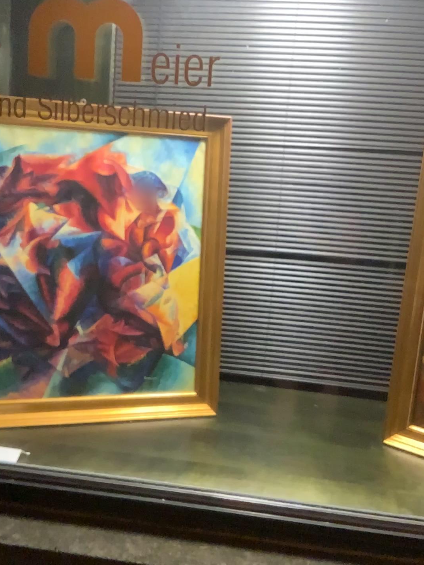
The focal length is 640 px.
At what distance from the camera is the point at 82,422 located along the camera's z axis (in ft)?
5.16

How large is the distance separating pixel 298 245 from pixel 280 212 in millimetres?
86

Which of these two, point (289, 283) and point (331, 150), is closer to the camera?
point (331, 150)

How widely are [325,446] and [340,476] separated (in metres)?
0.14

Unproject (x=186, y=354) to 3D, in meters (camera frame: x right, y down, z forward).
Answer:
(-0.07, 0.20, 1.75)

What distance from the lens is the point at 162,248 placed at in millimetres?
1646

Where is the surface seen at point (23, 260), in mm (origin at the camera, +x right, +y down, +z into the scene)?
(-533, -64, 1798)

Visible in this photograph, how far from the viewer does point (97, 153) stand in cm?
182

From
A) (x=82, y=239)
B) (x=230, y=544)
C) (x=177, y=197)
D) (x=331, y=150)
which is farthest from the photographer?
(x=177, y=197)

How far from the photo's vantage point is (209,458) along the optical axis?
1.68 meters

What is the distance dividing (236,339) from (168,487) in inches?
19.8

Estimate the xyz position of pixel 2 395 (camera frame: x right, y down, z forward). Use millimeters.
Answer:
(-591, 320, 1809)

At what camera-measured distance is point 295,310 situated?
182 cm

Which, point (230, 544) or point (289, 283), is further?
point (289, 283)

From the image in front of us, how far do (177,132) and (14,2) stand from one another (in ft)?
3.84

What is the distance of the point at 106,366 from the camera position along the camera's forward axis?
184 centimetres

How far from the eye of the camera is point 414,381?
178cm

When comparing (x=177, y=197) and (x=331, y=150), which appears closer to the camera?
(x=331, y=150)

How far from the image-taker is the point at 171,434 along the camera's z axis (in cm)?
179

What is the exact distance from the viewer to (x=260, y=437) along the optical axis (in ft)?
6.01

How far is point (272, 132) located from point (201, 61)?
21cm

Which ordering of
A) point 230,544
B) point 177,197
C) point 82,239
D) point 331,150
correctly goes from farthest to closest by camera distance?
point 177,197
point 82,239
point 230,544
point 331,150

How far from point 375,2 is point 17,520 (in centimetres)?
178
